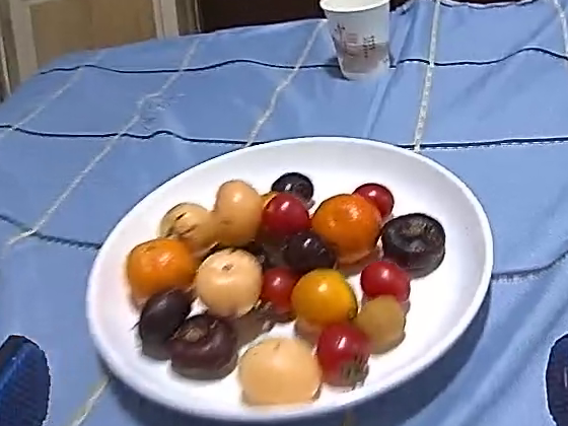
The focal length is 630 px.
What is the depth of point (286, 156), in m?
0.49
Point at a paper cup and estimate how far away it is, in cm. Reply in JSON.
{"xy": [360, 11], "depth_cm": 60.7}
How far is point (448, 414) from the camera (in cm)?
29.9
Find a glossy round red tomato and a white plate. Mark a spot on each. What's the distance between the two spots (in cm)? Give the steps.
Glossy round red tomato: at (287, 217), depth ≈ 38.8 cm
White plate: at (445, 299), depth ≈ 36.0 cm
Difference across the image ≈ 10.6 cm
Depth difference = 38.8 - 36.0 = 2.8 cm
Straight-line distance = √(difference across the image² + depth difference²) = √(10.6² + 2.8²) = 11.0 cm
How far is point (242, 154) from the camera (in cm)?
49.2
